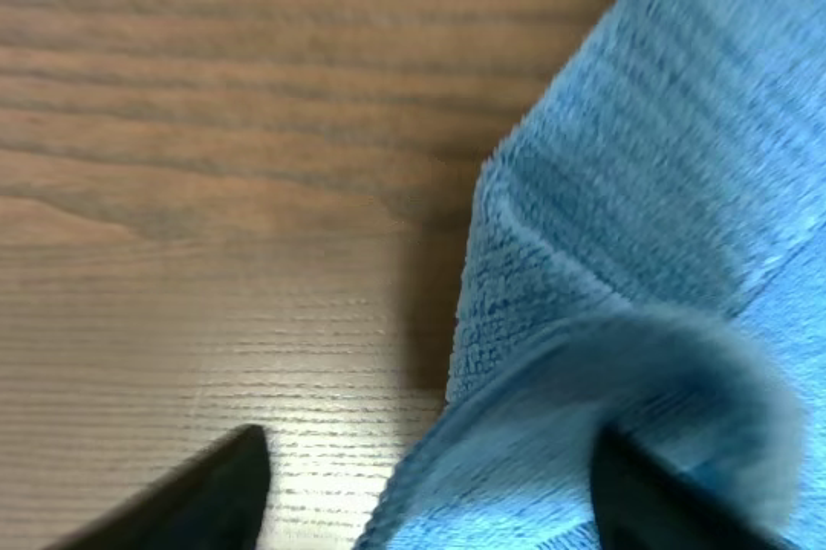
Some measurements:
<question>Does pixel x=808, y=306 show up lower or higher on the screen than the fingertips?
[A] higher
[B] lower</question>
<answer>A</answer>
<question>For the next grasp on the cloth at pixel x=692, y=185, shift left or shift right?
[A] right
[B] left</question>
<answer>A</answer>
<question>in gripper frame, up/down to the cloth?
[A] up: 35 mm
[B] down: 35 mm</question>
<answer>A</answer>
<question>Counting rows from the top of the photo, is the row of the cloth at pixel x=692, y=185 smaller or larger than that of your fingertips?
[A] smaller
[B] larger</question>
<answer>A</answer>
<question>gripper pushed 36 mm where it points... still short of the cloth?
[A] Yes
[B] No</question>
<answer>A</answer>
